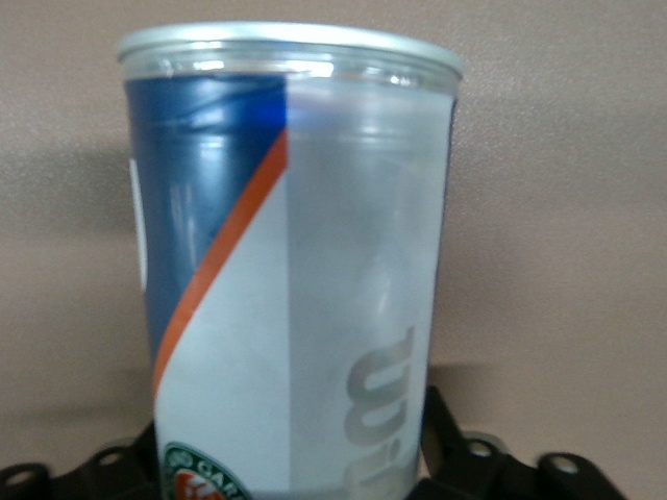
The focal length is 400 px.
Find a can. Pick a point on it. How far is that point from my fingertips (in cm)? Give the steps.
Where the fingertips would meet: pixel (309, 398), depth ≈ 16.4 cm
Can: pixel (290, 143), depth ≈ 6.9 cm
Forward = object depth − fingertip depth = 6.9 − 16.4 = -9.5 cm
Right of the fingertips ≈ 0.3 cm
Down from the fingertips ≈ -7.8 cm
Straight-line distance = √(forward² + right² + down²) = √((-9.5)² + 0.3² + (-7.8)²) = 12.3 cm
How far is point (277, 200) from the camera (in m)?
0.071
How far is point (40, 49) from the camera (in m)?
0.128
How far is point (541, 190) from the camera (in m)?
0.138
